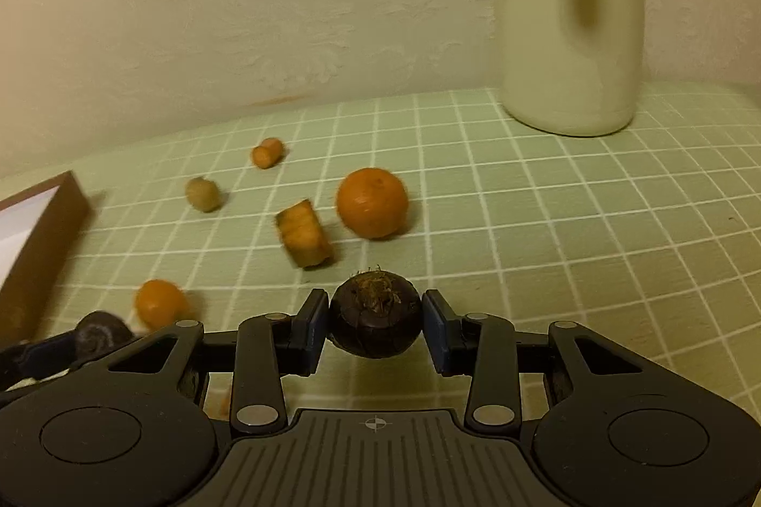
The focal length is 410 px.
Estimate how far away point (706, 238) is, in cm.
18.9
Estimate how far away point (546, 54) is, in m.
0.268
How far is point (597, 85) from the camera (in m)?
0.264
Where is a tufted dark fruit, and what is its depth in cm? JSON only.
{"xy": [376, 323], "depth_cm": 12.3}
